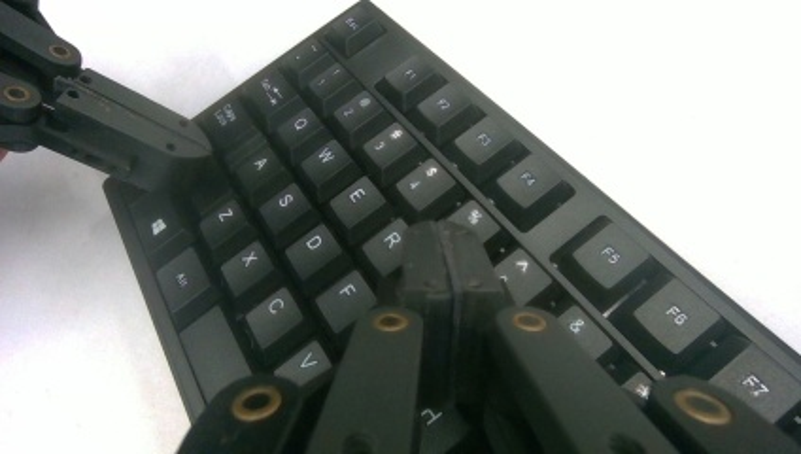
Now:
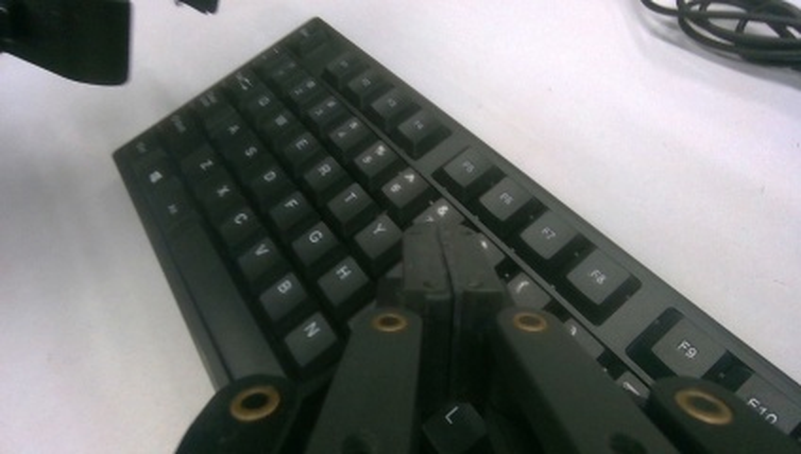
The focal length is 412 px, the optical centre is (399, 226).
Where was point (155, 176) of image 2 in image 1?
[158, 226]
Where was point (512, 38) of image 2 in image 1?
[631, 36]
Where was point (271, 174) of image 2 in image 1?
[315, 240]
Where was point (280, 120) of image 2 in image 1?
[325, 154]
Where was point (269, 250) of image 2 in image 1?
[318, 363]
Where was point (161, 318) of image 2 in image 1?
[170, 424]
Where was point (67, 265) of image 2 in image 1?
[49, 331]
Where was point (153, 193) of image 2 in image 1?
[156, 252]
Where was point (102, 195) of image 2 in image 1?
[93, 234]
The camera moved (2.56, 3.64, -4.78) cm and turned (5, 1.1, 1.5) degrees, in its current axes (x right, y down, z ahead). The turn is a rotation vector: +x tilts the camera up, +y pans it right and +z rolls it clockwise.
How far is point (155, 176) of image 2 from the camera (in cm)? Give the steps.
Same point in image 1: (158, 226)
Lens distortion: small
Without the rotation = (158, 226) rotated by (-5, -1.1, -1.5) degrees = (147, 269)
Parallax in y = 269 - 176 = 93 px
Pixels from centre = 269 - 226 = 43 px
Depth = (focal length · move down - pixels from centre · move ahead) / parallax = (412 · 3.64 - 43 · (-4.78)) / 93 = (1499.68 - (-205.54)) / 93 = 1705.22 / 93 = 18.3 cm
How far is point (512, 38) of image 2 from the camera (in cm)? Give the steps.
Same point in image 1: (631, 36)
Lens distortion: small
Without the rotation = (631, 36) rotated by (-5, -1.1, -1.5) degrees = (608, 74)
Parallax in x = 608 - 512 = 96 px
Pixels from centre = 608 - 399 = 209 px
Depth = (focal length · move right - pixels from centre · move ahead) / parallax = (412 · 2.56 - 209 · (-4.78)) / 96 = (1054.72 - (-999.02)) / 96 = 2053.74 / 96 = 21.4 cm
